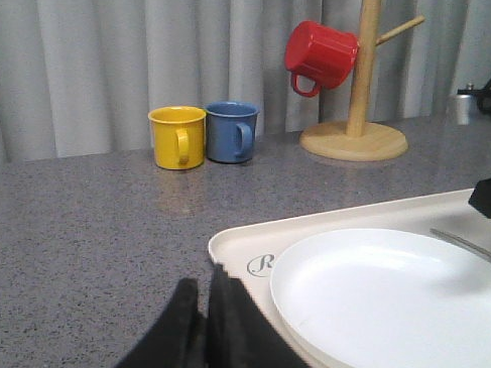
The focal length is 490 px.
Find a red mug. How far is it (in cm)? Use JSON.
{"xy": [322, 54], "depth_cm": 62.1}
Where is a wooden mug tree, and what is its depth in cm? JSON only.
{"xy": [355, 122], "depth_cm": 70.9}
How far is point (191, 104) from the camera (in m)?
0.723
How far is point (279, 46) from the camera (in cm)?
73.8
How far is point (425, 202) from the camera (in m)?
0.526
